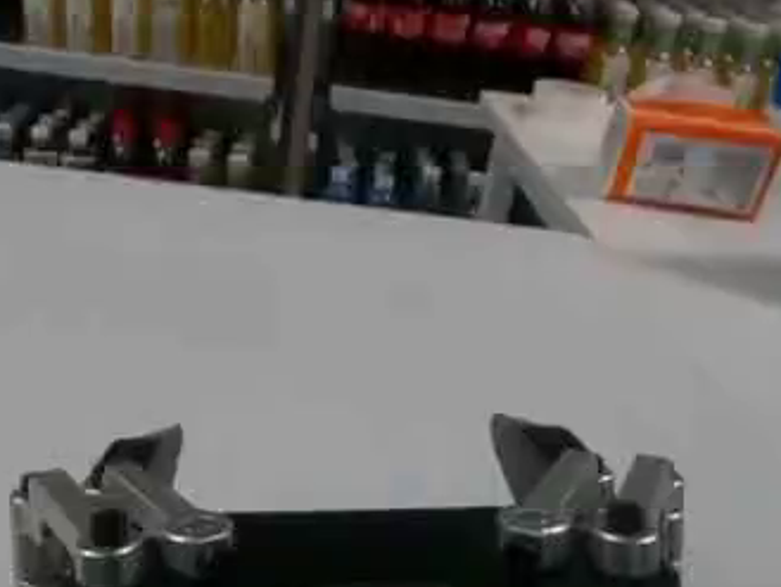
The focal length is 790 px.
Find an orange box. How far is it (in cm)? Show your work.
Location: (696, 153)
Opposite edges: (605, 143), (776, 168)
Size in the image = sqrt((776 - 605)^2 + (168 - 143)^2) = 173 px
Physical size ≈ 15.6 cm
Depth = focal length * physical size / size in the image = 790 * 15.6 / 173 = 71.2 cm
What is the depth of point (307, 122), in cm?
131.5
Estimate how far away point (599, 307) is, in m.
0.54
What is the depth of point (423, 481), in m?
0.35
